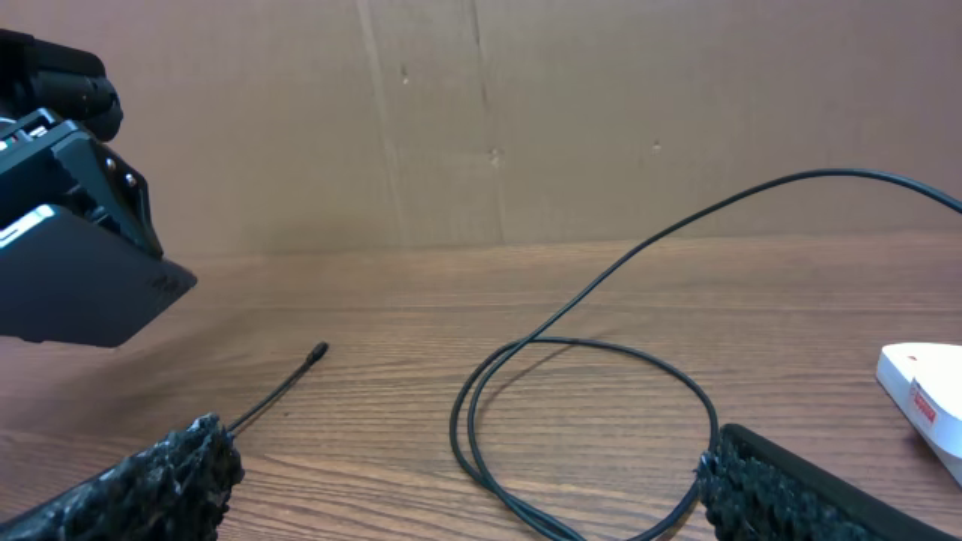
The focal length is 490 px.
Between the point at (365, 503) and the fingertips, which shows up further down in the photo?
In the photo, the point at (365, 503) appears further down.

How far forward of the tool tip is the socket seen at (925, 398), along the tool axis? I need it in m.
The socket seen at (925, 398): 0.145 m.

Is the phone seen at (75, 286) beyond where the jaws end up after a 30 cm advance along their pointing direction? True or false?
false

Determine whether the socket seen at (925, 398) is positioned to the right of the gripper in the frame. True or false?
true

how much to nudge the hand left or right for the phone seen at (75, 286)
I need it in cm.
Roughly 22.3 cm left.

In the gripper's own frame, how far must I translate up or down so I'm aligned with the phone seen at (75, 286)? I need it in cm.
You'd move 4.9 cm down.

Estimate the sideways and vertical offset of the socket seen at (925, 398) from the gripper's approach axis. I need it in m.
Move 0.249 m right and 0.107 m down.

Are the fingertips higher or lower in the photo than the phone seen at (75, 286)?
The fingertips are lower in the photo.

